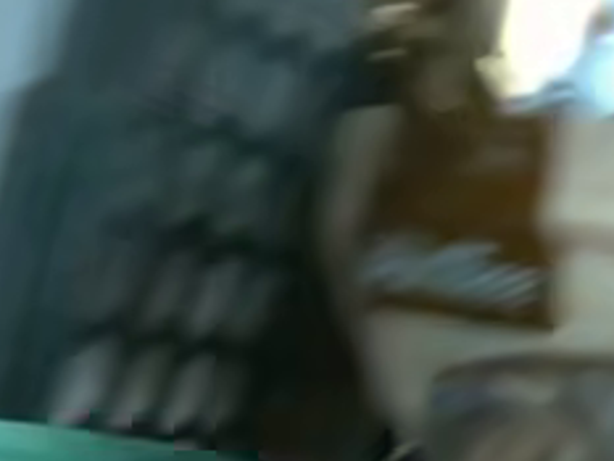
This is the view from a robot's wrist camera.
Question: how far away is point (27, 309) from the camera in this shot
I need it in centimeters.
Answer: 25.2 centimeters

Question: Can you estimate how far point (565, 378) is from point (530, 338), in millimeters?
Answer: 14 millimeters

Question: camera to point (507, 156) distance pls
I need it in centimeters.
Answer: 25.4 centimeters

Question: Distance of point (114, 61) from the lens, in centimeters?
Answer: 25.0 centimeters

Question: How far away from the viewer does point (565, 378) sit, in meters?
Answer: 0.257 meters

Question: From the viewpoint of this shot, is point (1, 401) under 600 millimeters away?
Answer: Yes

